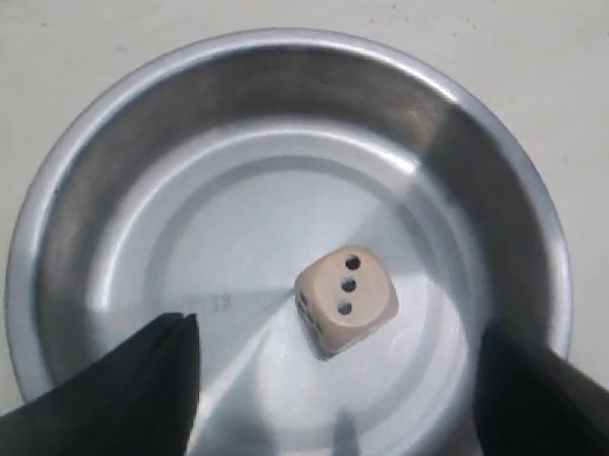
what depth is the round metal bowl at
roughly 9.7 in
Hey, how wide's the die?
roughly 1.5 in
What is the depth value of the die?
roughly 7.9 in
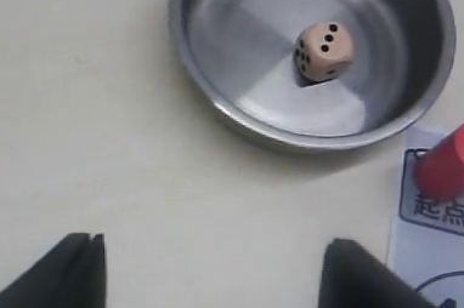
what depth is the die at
roughly 14.6 in
